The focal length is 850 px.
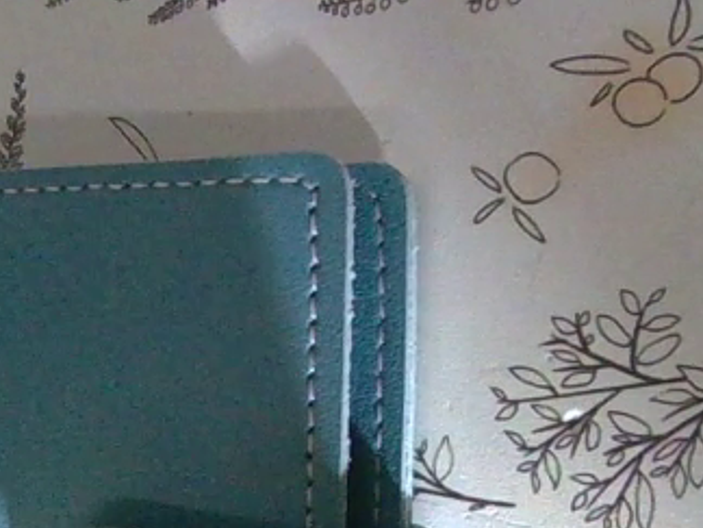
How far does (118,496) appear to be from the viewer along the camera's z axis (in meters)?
0.10

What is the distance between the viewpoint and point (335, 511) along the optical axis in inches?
3.52

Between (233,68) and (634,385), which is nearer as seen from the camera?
(634,385)

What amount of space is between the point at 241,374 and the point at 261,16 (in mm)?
46

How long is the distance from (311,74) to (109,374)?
0.04m

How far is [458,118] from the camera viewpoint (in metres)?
0.10

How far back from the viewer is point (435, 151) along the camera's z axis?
100 millimetres

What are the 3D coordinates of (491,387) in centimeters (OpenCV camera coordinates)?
(1.5, 1.4, 9.6)

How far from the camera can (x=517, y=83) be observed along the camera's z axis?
3.79 inches

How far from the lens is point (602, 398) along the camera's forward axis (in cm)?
9.1

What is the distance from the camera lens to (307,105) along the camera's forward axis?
0.349ft

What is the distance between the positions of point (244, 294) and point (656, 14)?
2.00 inches

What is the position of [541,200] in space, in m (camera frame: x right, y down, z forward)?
(0.020, -0.007, 0.095)

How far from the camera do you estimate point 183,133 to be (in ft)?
0.37

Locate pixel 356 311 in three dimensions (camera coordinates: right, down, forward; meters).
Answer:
(0.000, 0.005, 0.096)

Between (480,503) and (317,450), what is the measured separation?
2.0cm

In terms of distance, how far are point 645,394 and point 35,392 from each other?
0.07 m

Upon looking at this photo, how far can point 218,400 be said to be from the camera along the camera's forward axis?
0.306 ft
